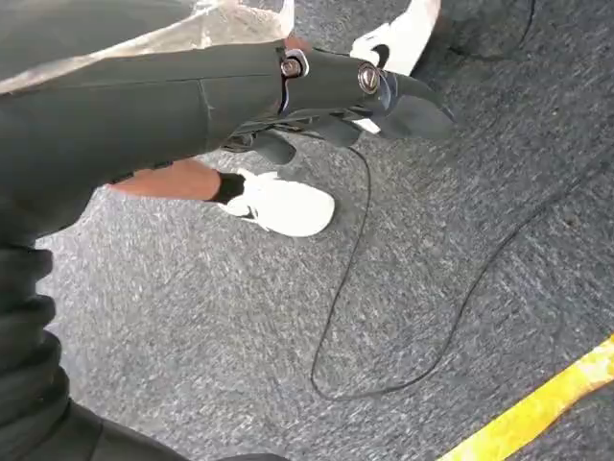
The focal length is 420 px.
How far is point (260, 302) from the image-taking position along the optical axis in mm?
889

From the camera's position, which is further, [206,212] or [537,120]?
[206,212]

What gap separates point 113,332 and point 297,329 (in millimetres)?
617

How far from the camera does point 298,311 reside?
822mm

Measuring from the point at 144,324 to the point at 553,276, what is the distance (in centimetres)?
93.6

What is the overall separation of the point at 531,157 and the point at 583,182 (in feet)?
0.297

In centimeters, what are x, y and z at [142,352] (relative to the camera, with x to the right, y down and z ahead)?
(-40.7, 30.4, 104.9)

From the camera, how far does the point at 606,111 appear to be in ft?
2.034

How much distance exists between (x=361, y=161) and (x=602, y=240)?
0.455 meters

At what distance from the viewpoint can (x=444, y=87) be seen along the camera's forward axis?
81.1 centimetres

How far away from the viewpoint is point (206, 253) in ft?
3.426

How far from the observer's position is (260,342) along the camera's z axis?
33.42 inches

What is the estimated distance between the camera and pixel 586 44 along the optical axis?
678mm

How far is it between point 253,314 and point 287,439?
0.839 ft

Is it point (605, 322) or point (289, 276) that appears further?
point (289, 276)

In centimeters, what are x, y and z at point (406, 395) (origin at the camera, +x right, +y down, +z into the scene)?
(15.6, 25.8, 64.2)

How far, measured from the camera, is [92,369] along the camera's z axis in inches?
44.84

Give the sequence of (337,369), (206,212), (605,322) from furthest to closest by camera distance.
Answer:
(206,212), (337,369), (605,322)

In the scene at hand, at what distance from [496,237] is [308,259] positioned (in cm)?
36.5

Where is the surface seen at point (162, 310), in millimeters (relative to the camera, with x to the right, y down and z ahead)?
(-362, 202, 1063)

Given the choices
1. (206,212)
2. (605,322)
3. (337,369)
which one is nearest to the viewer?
(605,322)

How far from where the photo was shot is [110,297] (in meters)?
1.217
